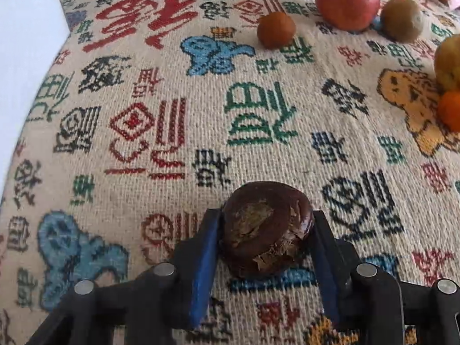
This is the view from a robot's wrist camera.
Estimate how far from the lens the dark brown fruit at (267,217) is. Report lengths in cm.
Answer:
10.5 centimeters
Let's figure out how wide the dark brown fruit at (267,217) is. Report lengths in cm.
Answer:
3.4 centimeters
